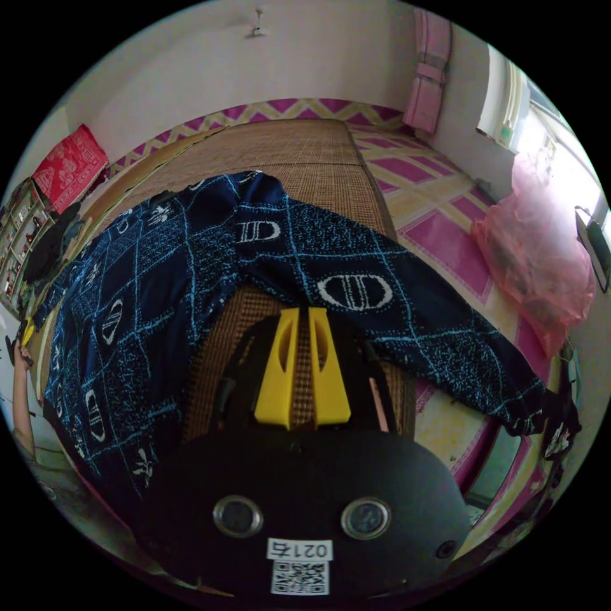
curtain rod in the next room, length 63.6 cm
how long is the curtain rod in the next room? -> The curtain rod is 63.6 cm long.
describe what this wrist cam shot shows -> A fisheye view of a gripper with yellow jaws over a dark blue patterned garment spread on a woven mat, with a pink plastic bag off to the right and pink-and-yellow flooring around it.
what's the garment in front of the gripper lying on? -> It's lying on a brown woven mat.
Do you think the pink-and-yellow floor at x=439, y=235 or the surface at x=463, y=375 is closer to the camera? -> The surface at x=463, y=375.
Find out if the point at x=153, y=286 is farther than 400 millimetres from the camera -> No.
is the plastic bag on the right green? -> No, it's pink.
